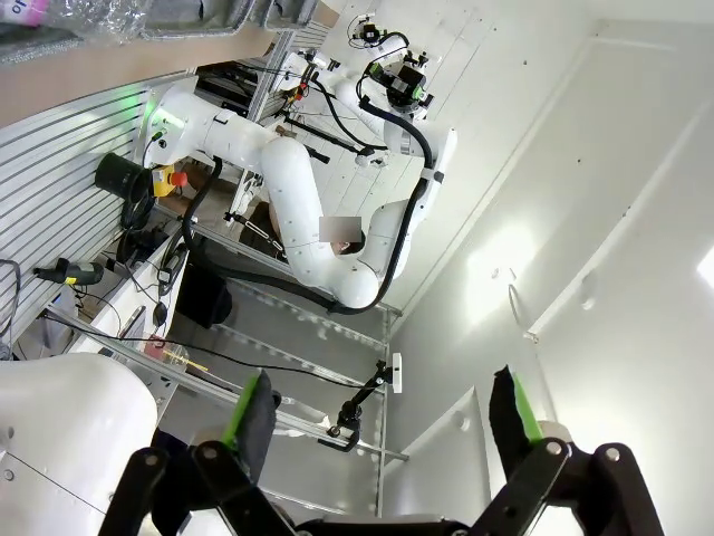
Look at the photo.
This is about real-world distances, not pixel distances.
Estimate the distance that separates pixel (x=625, y=31) and pixel (x=434, y=371). -> ~3.3m
Estimate the distance that separates pixel (x=338, y=203) and pixel (x=435, y=49). -> ~1.7m
Estimate the distance that separates pixel (x=625, y=455) and pixel (x=434, y=505). -> ~2.7m
Answer this for the image: pixel (x=434, y=505) closer to the camera than pixel (x=434, y=371)? True or false? -> True.
